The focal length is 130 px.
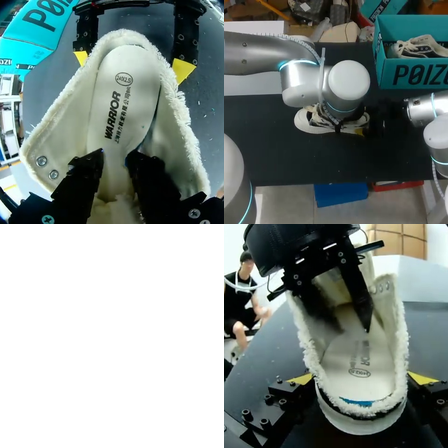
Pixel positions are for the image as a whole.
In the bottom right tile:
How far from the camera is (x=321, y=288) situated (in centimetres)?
14.0

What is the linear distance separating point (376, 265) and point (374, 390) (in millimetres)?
519

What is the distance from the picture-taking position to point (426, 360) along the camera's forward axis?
0.138 meters

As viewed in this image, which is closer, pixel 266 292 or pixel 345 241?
pixel 345 241

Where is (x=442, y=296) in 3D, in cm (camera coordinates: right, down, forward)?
(38.6, -14.6, 33.5)

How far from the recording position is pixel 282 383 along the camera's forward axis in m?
0.086

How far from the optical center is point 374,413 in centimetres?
6.4

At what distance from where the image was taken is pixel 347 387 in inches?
3.50

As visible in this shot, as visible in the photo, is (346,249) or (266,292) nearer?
(346,249)

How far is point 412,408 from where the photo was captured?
89mm

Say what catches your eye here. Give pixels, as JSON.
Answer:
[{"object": "white fleece-lined shoe", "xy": [390, 321]}]

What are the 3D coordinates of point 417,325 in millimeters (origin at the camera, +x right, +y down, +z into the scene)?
(160, -20, 218)

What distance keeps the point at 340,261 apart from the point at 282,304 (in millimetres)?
344

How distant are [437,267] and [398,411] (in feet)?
1.487

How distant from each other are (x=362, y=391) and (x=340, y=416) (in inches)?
0.98

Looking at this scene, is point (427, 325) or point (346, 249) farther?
point (427, 325)

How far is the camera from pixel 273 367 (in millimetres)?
155

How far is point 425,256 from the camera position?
1.111 metres
